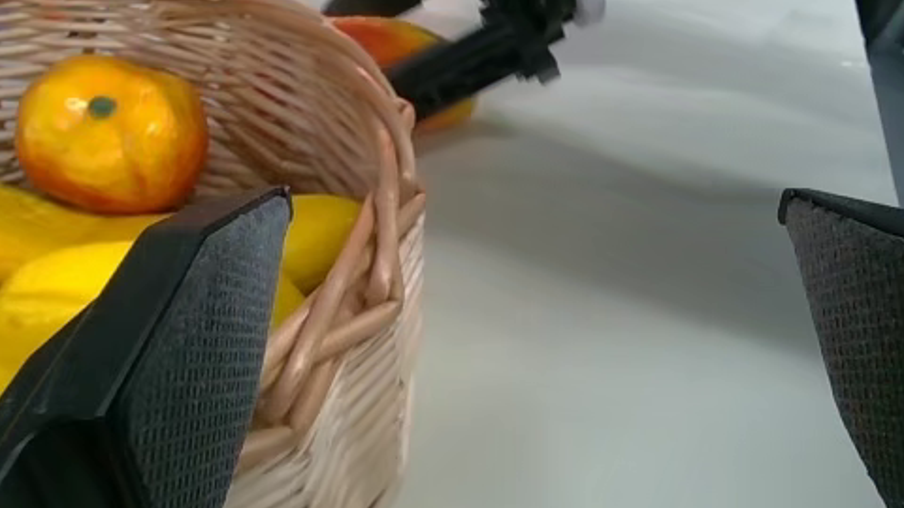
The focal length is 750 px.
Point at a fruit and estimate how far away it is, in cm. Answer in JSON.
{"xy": [108, 130], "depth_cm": 21.9}
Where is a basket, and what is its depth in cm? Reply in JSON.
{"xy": [306, 115], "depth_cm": 23.3}
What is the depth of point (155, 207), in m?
0.236
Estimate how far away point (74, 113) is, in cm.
21.9
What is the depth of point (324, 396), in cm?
13.2
